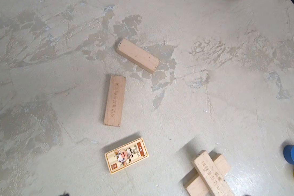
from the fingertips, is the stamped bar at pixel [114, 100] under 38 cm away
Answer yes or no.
yes
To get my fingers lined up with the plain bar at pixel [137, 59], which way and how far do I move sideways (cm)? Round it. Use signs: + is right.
-3
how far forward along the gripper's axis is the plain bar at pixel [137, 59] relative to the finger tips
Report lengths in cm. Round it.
23
